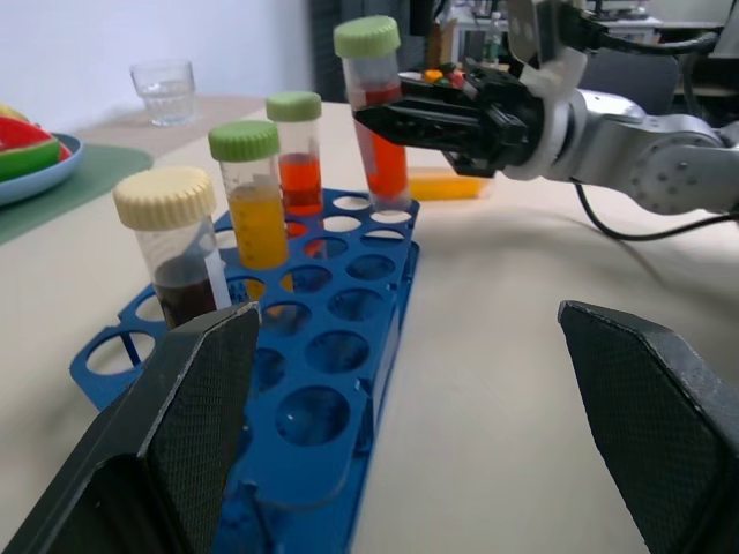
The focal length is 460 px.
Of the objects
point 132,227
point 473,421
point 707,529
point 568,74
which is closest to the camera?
point 707,529

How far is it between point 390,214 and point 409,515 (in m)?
0.185

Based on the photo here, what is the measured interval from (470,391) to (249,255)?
136mm

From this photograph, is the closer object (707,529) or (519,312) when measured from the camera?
(707,529)

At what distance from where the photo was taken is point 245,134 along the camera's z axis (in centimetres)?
21.5

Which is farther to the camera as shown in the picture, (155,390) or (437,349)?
(437,349)

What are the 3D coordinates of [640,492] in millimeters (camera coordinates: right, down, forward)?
(43, 34, 72)

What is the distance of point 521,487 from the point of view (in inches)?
7.34

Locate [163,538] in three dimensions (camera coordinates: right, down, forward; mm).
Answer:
(-29, 36, 62)

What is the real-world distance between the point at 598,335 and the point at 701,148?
268 mm

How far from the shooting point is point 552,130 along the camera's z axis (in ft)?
0.934

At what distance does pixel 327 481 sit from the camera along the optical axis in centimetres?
14.3

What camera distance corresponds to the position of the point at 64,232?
38.4 cm

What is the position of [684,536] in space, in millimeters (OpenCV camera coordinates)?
(43, 36, 63)

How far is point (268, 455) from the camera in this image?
0.151m

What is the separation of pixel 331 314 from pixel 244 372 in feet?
0.430

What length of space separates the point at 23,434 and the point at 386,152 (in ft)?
0.776

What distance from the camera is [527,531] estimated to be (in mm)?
171

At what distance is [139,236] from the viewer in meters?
0.166

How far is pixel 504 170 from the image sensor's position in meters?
0.306

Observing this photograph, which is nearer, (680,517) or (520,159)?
(680,517)

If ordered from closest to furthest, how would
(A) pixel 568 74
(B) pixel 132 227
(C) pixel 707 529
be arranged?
(C) pixel 707 529 → (B) pixel 132 227 → (A) pixel 568 74

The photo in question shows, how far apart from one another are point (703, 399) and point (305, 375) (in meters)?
0.142
